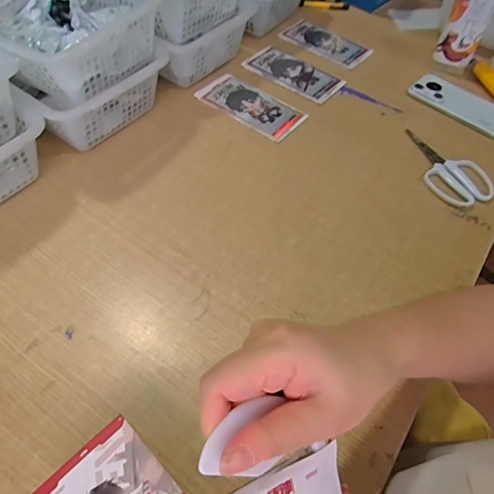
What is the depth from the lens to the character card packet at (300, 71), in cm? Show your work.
Opposite edges: (254, 55), (334, 94)
True size across the view ≈ 15.2 cm
Size in pixels = √((334 − 254)² + (94 − 55)²) = 89 px
Focal length ≈ 400 px
Distance = focal length × true size / size in pixels = 400 × 15.2 / 89 = 68.3 cm
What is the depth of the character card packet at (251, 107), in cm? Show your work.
Opposite edges: (207, 84), (294, 129)
True size across the view ≈ 15.3 cm
Size in pixels = √((294 − 207)² + (129 − 84)²) = 98 px
Distance = focal length × true size / size in pixels = 400 × 15.3 / 98 = 62.4 cm
